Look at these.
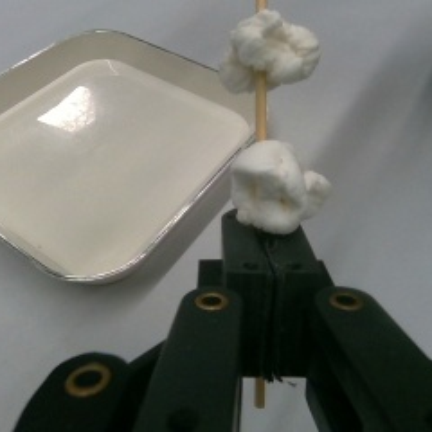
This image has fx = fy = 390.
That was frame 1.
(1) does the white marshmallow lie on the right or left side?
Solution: Right
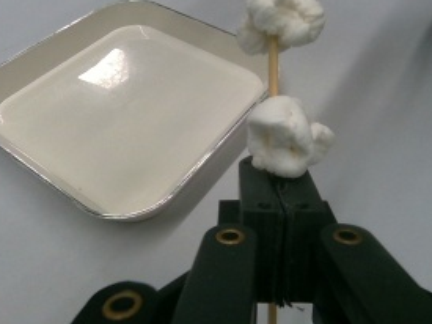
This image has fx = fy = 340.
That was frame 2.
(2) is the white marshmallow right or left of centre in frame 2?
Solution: Right
